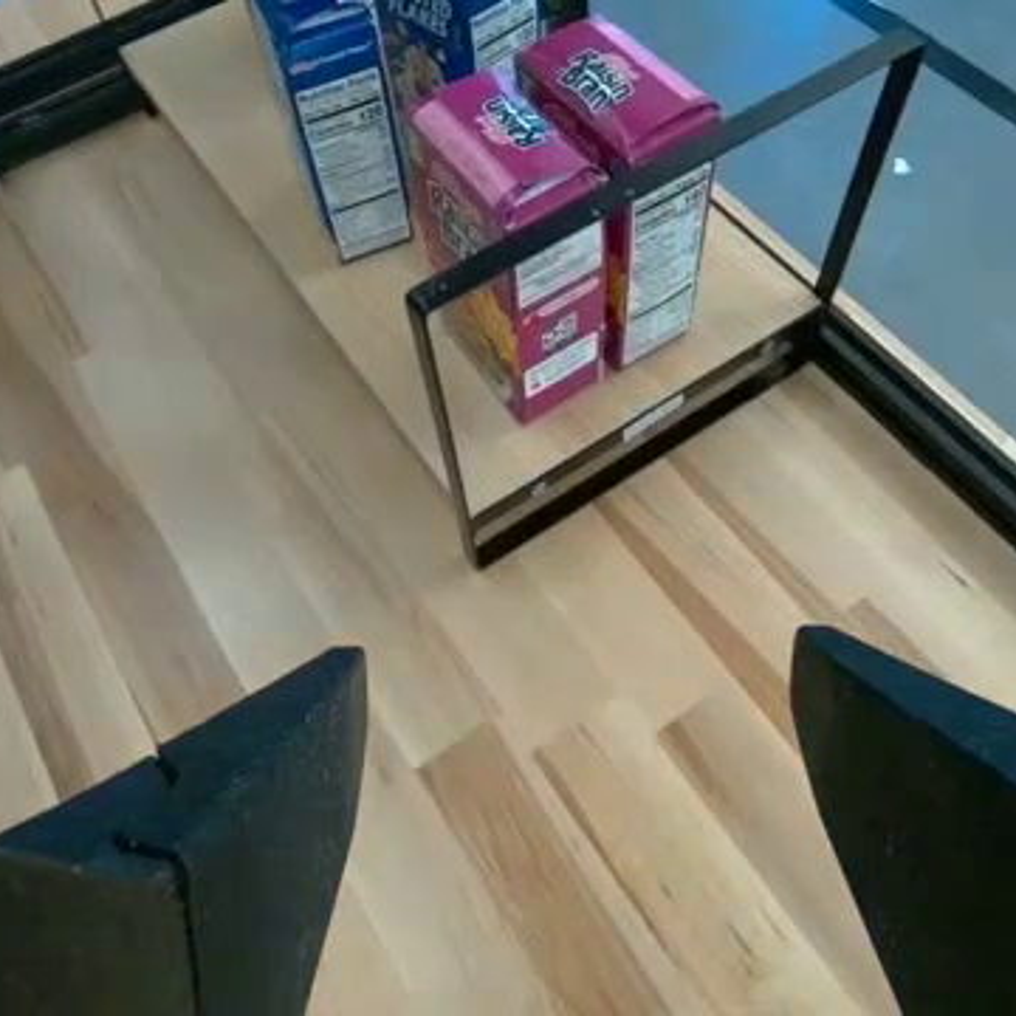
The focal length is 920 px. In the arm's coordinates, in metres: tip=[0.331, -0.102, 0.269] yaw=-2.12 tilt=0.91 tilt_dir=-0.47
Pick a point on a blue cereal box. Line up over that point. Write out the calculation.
Blue cereal box: pixel (323, 46)
Going straight down, the gripper lands at: (591, 936)
Offset right in the image: about -0.090 m
Offset up in the image: about 0.302 m
Image right, in the arm's axes = (cos(yaw), sin(yaw)) = (cos(-2.12), sin(-2.12)) = (-0.522, -0.853)
Image up, in the arm's axes = (-sin(yaw), cos(yaw)) = (0.853, -0.522)
Move = offset right * image right + offset up * image up = -0.090 * (-0.522, -0.853) + 0.302 * (0.853, -0.522) = (0.305, -0.081) m
New position = tip + move = (0.331, -0.102) + (0.305, -0.081) = (0.636, -0.183) m
Distance to move = sqrt(0.305^2 + (-0.081)^2) = 0.316 m
Lined up already (within 0.02 m)? 0.316 >= 0.02, so no
